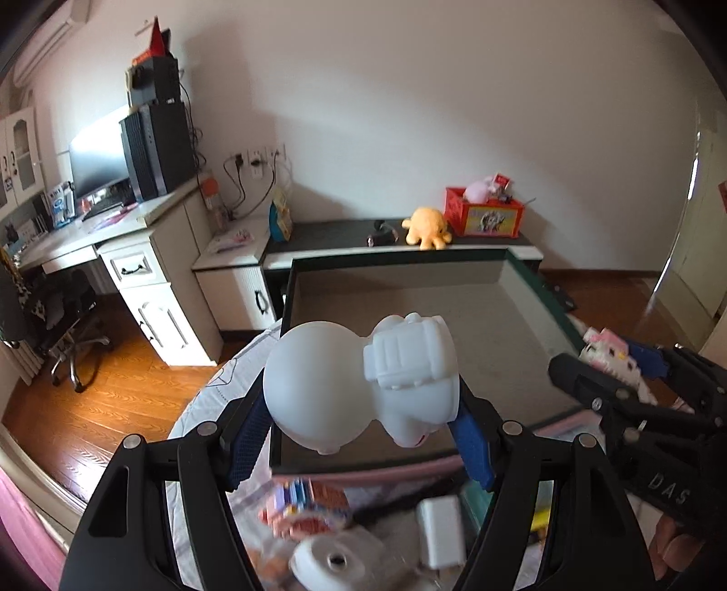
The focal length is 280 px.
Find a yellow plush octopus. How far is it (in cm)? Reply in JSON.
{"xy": [428, 227], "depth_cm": 103.0}
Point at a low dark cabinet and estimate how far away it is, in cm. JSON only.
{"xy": [327, 234], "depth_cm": 117.2}
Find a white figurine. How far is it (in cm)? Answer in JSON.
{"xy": [364, 382], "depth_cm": 9.2}
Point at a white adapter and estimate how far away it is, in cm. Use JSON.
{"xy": [441, 530], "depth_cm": 12.4}
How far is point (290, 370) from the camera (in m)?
0.09
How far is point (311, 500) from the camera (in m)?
0.13
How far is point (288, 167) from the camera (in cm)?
112.0
